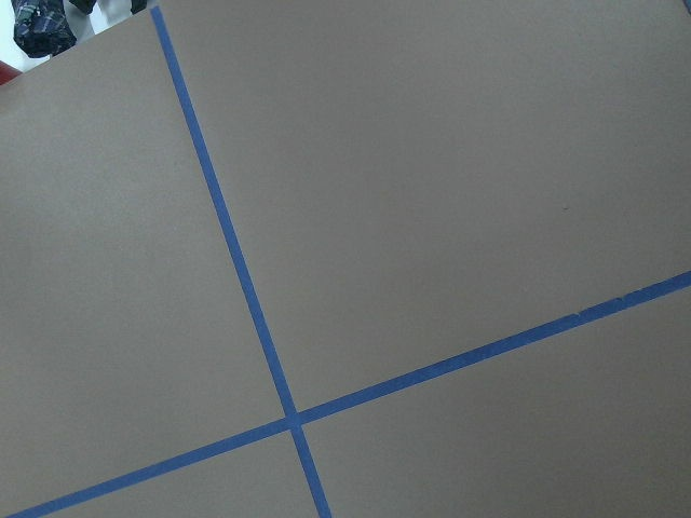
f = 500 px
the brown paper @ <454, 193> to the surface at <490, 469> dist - 21.3cm.
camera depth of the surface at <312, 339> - 41.2cm.
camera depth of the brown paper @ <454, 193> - 40.0cm.
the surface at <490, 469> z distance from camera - 37.7cm.
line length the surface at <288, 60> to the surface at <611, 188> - 28.4cm.
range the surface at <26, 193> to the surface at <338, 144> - 30.7cm.
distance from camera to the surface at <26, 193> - 48.0cm.
